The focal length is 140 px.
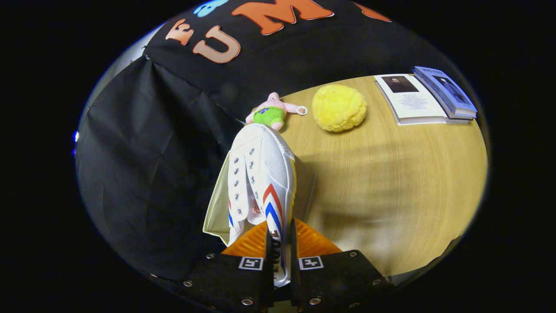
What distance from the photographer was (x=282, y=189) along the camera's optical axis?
0.13 metres

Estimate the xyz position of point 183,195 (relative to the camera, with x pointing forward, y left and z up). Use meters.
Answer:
(0.760, 0.652, -0.255)

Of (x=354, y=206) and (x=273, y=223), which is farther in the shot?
(x=354, y=206)

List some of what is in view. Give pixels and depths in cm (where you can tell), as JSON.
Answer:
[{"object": "white sneaker", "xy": [260, 174]}, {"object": "small pink plush toy", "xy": [271, 113], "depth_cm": 52.5}, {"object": "yellow fluffy ball", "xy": [339, 108], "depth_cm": 32.1}, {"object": "wooden table", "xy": [391, 174], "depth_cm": 26.6}, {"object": "pale box panel", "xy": [217, 208], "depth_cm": 35.3}]

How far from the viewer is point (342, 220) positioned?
11.49 inches

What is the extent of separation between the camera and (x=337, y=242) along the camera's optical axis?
26.8 centimetres

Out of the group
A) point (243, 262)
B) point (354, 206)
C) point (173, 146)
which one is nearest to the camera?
point (243, 262)

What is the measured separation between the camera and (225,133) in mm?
1057

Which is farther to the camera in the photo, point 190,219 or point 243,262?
point 190,219

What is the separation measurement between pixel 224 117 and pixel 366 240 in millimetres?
1221

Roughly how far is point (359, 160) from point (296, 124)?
0.30 metres

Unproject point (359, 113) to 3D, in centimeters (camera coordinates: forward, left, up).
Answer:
(31.5, -20.3, 14.8)

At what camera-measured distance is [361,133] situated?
1.166 ft

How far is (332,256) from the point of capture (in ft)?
0.21

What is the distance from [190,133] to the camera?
865mm

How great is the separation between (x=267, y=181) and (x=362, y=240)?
28.6 cm

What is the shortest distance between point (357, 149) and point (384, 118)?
0.480 ft

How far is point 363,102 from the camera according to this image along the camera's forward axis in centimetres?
30.7
